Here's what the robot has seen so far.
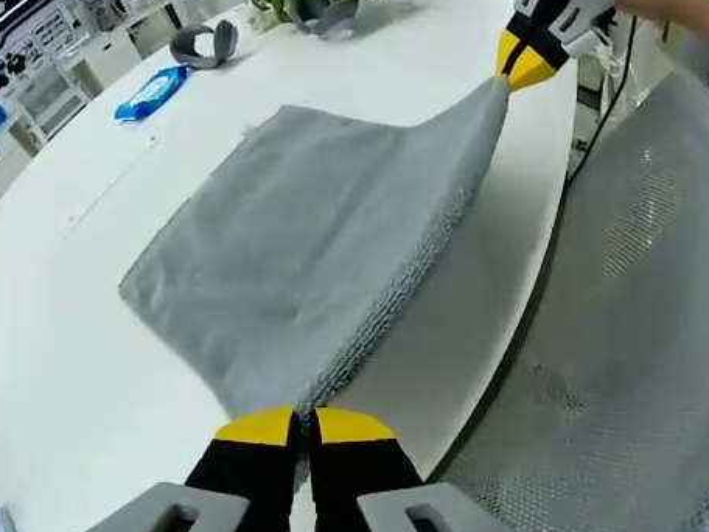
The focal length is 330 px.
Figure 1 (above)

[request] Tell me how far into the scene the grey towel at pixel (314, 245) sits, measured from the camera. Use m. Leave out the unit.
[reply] 0.305
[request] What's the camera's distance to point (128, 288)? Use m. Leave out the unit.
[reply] 0.309
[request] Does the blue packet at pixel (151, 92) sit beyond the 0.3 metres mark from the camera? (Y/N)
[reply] Y
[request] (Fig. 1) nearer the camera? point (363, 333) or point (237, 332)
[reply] point (363, 333)
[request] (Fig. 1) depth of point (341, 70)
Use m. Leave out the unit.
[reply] 0.480
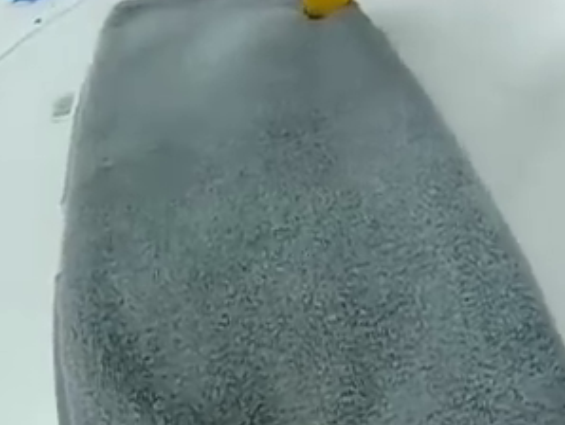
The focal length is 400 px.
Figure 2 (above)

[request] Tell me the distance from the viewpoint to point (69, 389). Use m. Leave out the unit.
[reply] 0.119
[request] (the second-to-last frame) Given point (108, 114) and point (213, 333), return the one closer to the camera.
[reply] point (213, 333)
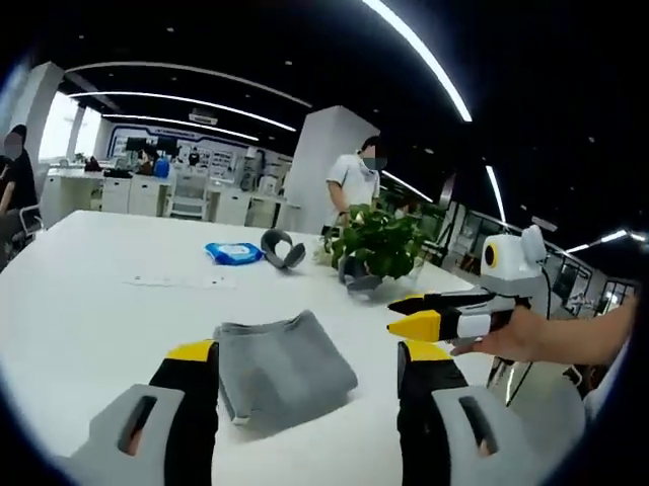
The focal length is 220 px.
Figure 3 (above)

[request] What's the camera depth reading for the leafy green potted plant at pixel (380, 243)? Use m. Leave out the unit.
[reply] 0.688
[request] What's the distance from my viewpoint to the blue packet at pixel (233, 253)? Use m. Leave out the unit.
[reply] 0.637
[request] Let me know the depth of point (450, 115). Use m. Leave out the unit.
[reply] 2.260
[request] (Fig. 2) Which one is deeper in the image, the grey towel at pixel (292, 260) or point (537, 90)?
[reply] point (537, 90)
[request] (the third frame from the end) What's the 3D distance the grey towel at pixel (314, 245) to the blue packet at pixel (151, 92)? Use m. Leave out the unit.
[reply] 0.565
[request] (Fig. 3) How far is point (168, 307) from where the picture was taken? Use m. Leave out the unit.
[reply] 0.333
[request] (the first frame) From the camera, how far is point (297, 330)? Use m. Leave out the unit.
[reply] 0.268
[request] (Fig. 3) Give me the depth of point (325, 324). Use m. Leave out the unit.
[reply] 0.458
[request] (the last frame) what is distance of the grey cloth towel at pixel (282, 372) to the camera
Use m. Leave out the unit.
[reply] 0.256
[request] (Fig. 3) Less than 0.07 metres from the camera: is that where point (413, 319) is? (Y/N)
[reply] N
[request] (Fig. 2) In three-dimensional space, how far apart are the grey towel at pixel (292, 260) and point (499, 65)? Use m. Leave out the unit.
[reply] 0.196
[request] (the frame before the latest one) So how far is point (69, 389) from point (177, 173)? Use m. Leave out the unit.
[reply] 0.096
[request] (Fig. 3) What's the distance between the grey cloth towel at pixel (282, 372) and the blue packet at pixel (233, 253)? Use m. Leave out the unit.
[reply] 0.461
